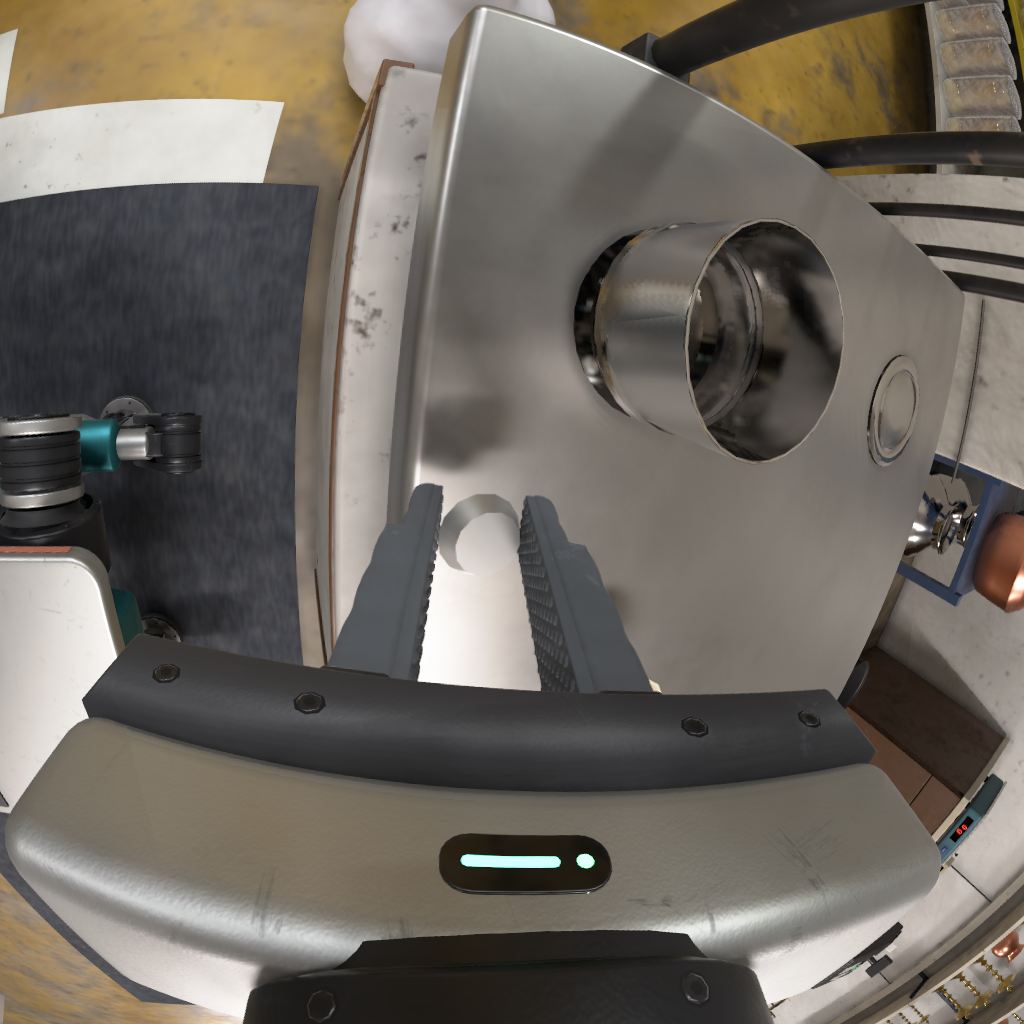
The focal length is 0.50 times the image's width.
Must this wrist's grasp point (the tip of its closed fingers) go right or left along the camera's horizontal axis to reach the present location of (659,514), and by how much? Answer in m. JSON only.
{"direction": "right", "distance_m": 0.100}

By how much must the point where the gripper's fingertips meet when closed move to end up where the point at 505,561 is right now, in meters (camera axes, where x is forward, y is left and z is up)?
(-0.005, -0.010, -0.017)

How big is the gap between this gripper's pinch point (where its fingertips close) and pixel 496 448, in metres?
0.05

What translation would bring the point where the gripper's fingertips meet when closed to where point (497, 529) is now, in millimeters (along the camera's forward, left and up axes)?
(-12, -7, -4)

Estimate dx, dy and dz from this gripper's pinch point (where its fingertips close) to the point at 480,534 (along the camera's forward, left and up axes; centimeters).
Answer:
(-1.5, -0.1, -0.6)

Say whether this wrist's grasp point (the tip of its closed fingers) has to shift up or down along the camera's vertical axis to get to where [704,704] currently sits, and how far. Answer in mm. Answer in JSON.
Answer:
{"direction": "down", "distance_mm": 30}

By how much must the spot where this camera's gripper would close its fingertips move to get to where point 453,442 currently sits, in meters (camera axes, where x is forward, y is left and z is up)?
(0.026, 0.014, 0.034)

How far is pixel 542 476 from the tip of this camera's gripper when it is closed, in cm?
6.1

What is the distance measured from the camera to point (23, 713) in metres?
0.32

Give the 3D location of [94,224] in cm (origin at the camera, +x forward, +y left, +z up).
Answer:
(49.7, 61.1, 42.1)

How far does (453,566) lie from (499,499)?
32mm

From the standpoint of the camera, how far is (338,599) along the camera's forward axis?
1.330ft

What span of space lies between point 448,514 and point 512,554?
0.099 feet

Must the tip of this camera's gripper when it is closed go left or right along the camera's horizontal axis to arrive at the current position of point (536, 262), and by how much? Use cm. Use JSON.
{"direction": "right", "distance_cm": 2.4}

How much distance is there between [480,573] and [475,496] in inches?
1.19

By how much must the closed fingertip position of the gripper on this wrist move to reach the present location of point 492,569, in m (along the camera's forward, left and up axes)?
(-0.006, -0.005, -0.020)

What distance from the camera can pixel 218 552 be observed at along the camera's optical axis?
0.76m

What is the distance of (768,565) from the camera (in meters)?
0.36

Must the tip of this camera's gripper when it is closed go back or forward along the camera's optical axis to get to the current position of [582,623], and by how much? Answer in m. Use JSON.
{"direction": "back", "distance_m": 0.089}

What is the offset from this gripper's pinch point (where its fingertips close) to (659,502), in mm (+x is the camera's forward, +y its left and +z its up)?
(87, -99, 8)
